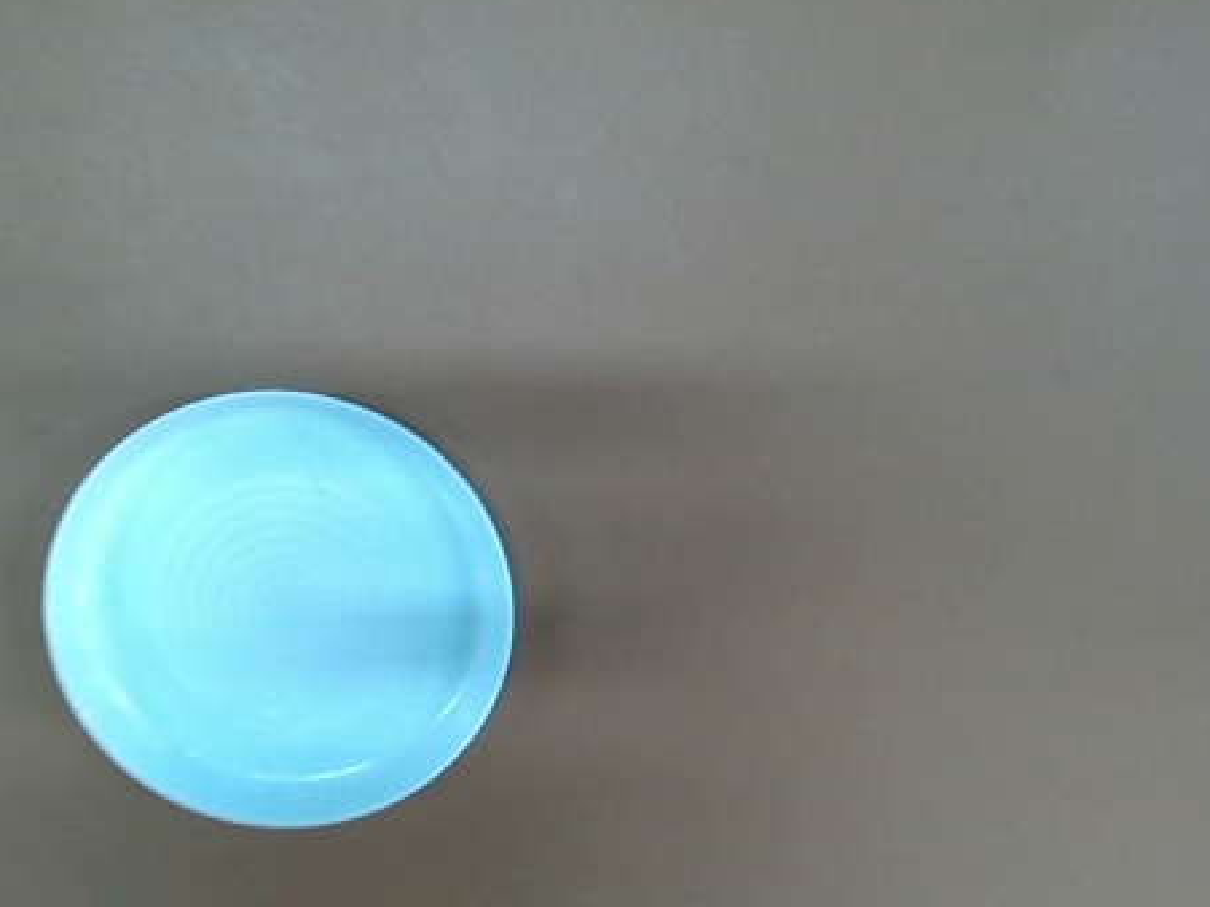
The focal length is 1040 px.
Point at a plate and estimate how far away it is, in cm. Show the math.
Position in the image: (277, 589)
Endpoints: (44, 610), (513, 610)
Span in pixels = 513 - 44 = 469 px
Physical span ≈ 19.1 cm
Distance from the camera = focal length * physical span / span in pixels = 1040 * 19.1 / 469 = 42.4 cm
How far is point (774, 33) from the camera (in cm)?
38.7
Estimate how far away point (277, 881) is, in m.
0.467
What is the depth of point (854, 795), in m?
0.479
